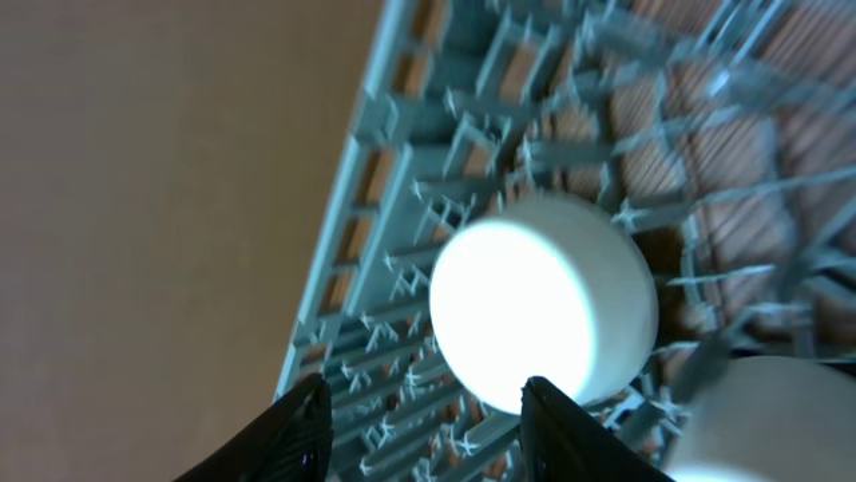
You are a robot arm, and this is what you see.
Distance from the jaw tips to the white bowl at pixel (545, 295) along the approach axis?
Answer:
0.088 metres ahead.
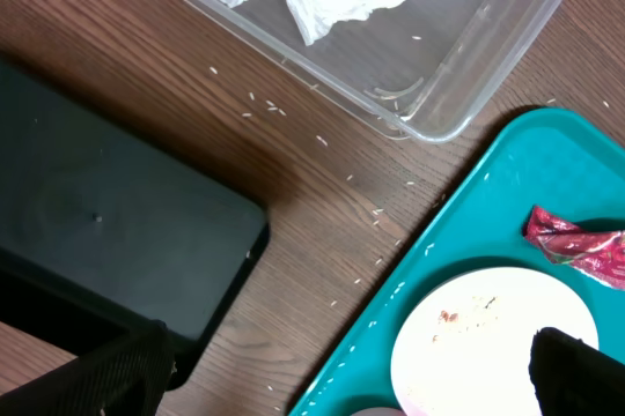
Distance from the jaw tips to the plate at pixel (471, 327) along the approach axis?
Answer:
0.187 metres ahead.
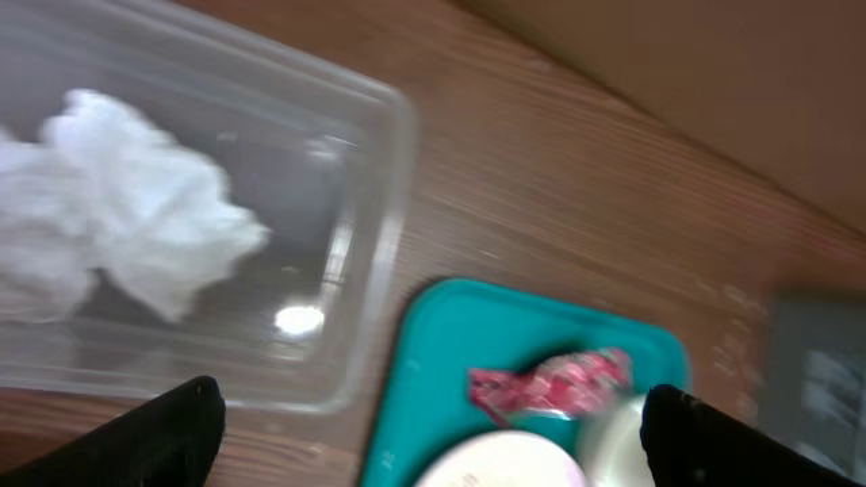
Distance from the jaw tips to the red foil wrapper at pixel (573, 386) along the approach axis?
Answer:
0.212 metres ahead.
